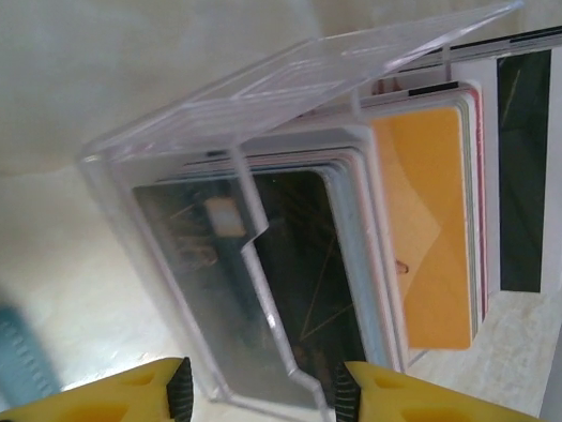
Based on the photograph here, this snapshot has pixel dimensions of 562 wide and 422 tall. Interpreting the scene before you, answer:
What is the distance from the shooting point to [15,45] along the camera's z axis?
0.095 m

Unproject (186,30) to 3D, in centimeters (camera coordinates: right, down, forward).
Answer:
(-2.8, -5.3, 12.4)

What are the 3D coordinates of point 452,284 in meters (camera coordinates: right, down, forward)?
(0.055, 0.024, 0.136)

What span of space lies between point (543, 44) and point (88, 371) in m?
0.162

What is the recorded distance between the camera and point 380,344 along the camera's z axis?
12.0 centimetres

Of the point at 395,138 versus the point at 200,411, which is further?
the point at 200,411

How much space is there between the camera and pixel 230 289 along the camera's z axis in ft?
0.395

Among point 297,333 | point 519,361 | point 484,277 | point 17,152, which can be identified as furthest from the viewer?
point 519,361

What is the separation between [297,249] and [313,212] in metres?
0.011

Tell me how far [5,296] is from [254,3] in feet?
0.374

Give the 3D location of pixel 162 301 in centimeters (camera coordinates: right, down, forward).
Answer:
(-3.9, 2.9, 13.5)

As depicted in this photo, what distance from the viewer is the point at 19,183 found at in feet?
0.330

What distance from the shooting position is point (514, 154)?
0.137 metres

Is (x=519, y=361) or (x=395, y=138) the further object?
(x=519, y=361)

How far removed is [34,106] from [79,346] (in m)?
0.067

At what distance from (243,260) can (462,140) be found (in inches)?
2.62

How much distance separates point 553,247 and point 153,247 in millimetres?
138

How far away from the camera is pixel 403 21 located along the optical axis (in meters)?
0.196

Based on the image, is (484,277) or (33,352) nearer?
(33,352)

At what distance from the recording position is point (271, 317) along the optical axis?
0.387 ft

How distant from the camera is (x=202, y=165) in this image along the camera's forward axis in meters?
0.106

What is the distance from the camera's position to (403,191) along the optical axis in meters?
0.122

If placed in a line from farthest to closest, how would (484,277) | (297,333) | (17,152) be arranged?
(484,277), (297,333), (17,152)
